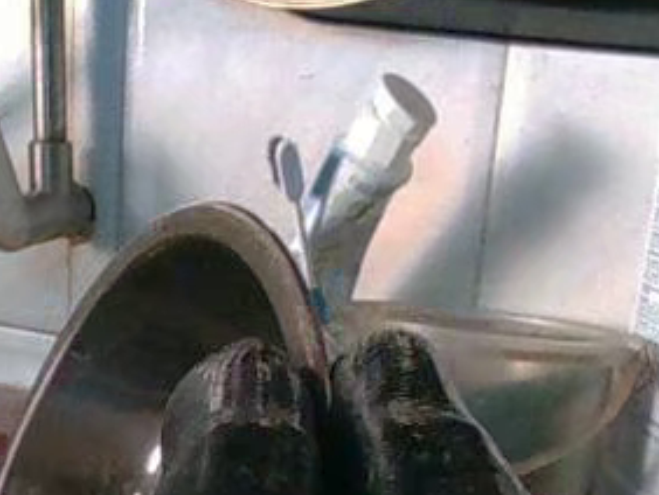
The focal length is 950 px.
The z-distance from the camera to the surface at column 167, row 31 is 474 mm.
The difference in camera distance, the surface at column 281, row 288 minus the surface at column 269, row 493, is 57 mm.
The surface at column 251, row 398 sits 83 mm from the camera.
